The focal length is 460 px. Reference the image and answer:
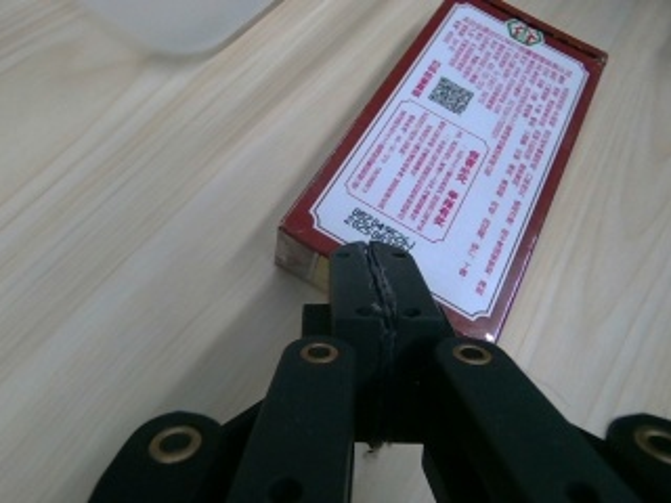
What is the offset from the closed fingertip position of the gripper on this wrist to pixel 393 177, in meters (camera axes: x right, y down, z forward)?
(0.009, -0.029, 0.016)

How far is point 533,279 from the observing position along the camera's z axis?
145mm

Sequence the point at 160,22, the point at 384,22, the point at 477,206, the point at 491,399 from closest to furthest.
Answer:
the point at 491,399 → the point at 477,206 → the point at 160,22 → the point at 384,22

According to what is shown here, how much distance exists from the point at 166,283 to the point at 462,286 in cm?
8.0

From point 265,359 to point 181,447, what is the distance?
0.06 metres

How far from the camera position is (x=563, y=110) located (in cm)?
15.3

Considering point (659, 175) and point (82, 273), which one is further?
point (659, 175)

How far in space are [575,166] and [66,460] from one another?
0.18 metres

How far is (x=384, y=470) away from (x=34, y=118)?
0.465 feet

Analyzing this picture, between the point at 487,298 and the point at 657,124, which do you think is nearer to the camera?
the point at 487,298

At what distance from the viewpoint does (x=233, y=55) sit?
0.524ft

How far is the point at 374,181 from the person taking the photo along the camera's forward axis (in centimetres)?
12.8

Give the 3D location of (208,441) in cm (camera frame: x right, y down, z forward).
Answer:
(-1.6, 2.4, 5.7)

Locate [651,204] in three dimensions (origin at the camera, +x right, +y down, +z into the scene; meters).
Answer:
(0.115, -0.017, 0.167)

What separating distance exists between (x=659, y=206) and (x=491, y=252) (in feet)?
0.29

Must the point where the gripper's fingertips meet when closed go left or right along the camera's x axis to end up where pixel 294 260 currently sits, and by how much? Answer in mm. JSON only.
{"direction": "left", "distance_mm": 19}

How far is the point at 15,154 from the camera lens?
0.427 feet

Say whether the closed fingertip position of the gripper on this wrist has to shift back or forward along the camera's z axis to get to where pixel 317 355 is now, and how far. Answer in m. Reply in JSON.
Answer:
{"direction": "back", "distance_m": 0.041}

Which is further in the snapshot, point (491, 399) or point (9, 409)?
point (9, 409)

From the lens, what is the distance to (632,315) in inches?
5.76

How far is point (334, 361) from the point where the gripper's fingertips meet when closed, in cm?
4.5

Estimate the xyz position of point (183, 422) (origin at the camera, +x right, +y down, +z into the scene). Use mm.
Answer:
(-20, 23, 60)

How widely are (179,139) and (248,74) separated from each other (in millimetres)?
36

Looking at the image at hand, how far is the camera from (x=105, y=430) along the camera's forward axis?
10.7cm

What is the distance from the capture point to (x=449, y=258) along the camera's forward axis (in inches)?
4.87

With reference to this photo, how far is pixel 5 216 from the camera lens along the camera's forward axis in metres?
0.12

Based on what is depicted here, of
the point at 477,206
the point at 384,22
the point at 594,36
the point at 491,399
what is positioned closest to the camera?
the point at 491,399
